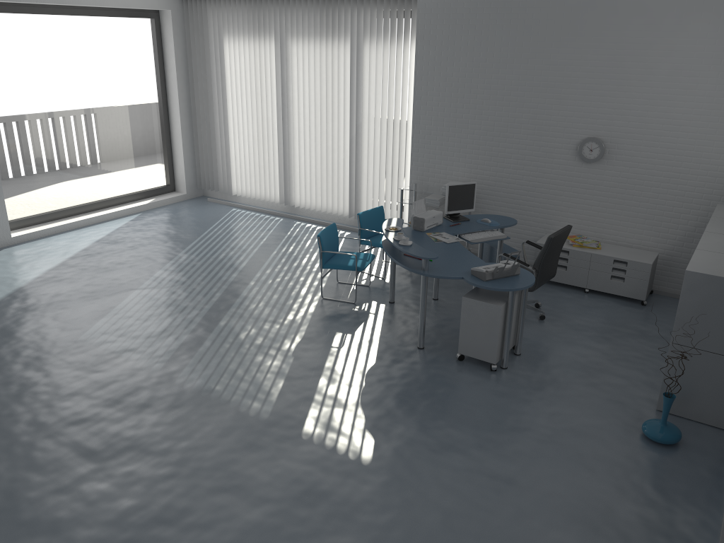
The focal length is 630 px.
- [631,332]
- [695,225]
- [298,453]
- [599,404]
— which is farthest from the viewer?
[695,225]

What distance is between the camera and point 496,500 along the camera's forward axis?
12.6 ft

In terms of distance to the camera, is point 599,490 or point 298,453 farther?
point 298,453

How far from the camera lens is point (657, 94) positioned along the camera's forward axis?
645 centimetres

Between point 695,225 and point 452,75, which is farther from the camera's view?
point 452,75

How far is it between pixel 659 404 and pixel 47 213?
26.4 feet

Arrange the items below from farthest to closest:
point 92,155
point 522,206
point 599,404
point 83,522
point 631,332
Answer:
point 92,155 > point 522,206 > point 631,332 > point 599,404 > point 83,522

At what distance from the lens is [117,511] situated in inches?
146

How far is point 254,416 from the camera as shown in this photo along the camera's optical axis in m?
4.64

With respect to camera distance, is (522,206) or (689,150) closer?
(689,150)

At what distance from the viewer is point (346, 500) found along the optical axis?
3.82 metres

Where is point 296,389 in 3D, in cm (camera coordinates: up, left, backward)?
(-94, 52, -501)

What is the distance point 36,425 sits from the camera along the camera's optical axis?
14.7 ft

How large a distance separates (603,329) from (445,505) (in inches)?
122

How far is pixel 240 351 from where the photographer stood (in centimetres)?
558

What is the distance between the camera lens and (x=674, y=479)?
13.3 feet

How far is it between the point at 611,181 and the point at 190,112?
669cm

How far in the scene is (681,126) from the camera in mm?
6418

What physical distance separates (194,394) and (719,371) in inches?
153

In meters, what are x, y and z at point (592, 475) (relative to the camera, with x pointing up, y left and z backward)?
(-1.33, -1.50, -4.08)

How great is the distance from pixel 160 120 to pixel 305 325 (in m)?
5.77

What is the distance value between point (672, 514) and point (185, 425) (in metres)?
3.24

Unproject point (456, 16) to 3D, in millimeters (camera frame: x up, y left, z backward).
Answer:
(2992, -1108, -7361)
